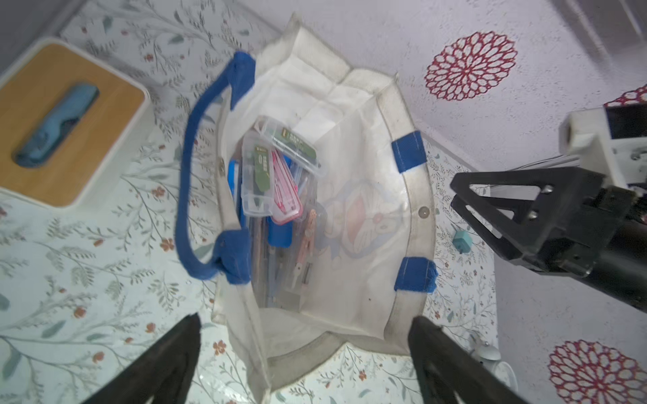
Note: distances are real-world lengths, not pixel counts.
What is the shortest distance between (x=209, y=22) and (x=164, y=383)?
53.9cm

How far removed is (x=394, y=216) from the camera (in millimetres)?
292

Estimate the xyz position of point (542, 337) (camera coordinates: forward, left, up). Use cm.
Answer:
(62.2, -64.7, -35.5)

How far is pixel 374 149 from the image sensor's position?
304 mm

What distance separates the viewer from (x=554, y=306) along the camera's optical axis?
24.37 inches

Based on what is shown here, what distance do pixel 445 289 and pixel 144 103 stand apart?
2.330 ft

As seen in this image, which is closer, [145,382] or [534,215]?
[145,382]

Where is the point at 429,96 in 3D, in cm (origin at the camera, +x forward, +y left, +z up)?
(60.0, -32.5, 26.0)

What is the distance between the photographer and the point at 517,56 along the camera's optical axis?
0.471 metres

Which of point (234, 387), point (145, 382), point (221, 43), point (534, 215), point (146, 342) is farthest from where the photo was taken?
point (221, 43)

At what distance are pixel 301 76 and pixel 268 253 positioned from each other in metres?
0.237

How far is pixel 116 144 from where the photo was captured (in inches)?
10.95

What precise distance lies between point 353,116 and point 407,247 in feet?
0.589

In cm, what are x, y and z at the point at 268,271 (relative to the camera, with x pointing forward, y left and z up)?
(35.6, 6.2, -10.5)

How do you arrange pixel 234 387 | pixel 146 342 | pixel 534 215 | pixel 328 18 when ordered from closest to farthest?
pixel 534 215 < pixel 146 342 < pixel 234 387 < pixel 328 18

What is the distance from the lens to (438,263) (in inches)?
22.62

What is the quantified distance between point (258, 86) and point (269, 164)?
0.110 metres

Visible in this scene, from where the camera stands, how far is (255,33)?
18.60 inches

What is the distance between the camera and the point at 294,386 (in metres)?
0.368

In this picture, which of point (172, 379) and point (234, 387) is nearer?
point (172, 379)

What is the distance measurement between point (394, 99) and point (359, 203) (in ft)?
0.457

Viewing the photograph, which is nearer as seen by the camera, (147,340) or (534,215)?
(534,215)

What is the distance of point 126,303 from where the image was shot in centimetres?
29.7
